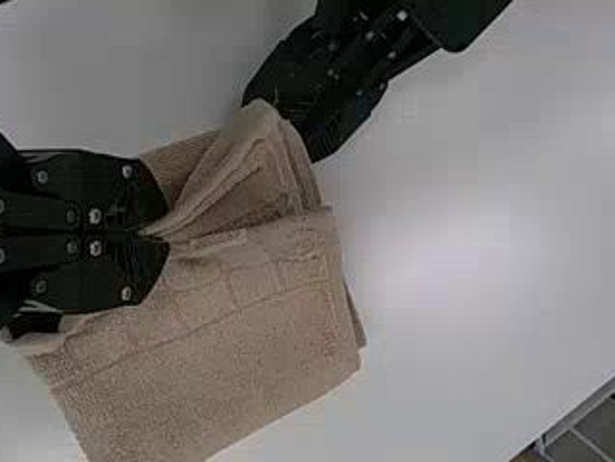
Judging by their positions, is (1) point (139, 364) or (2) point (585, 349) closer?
(1) point (139, 364)

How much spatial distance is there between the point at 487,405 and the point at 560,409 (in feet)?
0.437

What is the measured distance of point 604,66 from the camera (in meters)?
0.380

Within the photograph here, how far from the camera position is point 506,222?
1.277 feet

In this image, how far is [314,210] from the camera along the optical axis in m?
0.273

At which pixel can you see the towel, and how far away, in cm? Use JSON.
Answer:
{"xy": [221, 355], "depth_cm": 27.8}

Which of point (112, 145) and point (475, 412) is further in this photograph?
point (475, 412)

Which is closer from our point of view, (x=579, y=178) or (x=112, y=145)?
(x=112, y=145)

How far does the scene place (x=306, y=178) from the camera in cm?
26.9

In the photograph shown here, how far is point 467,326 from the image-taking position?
1.344 feet

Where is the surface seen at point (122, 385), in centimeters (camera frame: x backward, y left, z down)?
(-25.3, 11.3, 9.4)

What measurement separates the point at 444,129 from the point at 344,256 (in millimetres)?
129

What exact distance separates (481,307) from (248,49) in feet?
1.042

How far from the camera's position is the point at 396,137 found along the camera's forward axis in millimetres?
318

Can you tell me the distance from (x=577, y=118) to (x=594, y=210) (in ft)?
0.357

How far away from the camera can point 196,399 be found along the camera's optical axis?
276mm

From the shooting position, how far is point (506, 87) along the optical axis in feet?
1.128

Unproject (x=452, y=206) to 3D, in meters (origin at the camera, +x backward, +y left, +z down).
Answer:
(-0.358, -0.125, -0.021)
